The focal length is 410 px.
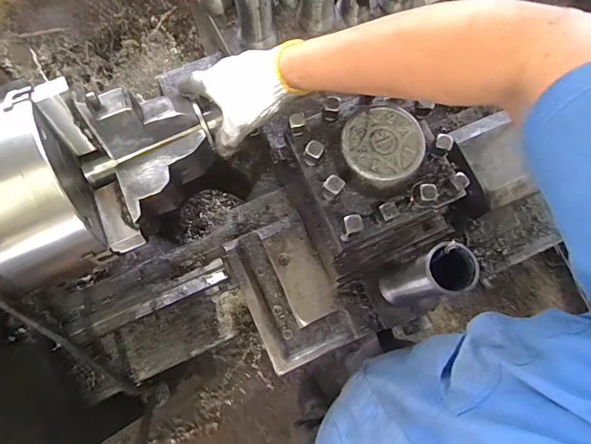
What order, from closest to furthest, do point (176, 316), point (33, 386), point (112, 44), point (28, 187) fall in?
point (28, 187)
point (33, 386)
point (176, 316)
point (112, 44)

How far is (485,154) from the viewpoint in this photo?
507 mm

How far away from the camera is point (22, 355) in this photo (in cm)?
53.7

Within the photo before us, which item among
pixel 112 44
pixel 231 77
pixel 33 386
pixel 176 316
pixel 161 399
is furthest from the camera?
pixel 112 44

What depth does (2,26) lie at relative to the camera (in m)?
1.60

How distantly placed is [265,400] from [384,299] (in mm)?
966

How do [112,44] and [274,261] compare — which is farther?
[112,44]

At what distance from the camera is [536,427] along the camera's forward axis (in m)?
0.22

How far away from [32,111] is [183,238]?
82.4cm

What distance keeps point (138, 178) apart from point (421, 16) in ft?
1.05

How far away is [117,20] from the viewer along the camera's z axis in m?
1.60

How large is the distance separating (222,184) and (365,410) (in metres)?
0.66

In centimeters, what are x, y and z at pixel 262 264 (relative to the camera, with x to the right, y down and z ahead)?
(-4.8, 6.1, 59.1)

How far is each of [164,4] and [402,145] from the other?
64.30 inches

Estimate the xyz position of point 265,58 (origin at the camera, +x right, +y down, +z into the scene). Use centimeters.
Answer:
(-3.1, -16.8, 42.0)

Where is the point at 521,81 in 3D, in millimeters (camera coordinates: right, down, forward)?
(156, -97, 282)

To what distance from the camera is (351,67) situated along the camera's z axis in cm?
36.2

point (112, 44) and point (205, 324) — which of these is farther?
point (112, 44)

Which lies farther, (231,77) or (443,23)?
(231,77)

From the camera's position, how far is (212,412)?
131.8cm

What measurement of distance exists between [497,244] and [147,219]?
48.3 centimetres

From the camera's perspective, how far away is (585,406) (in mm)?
207

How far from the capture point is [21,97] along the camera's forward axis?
39.9 centimetres
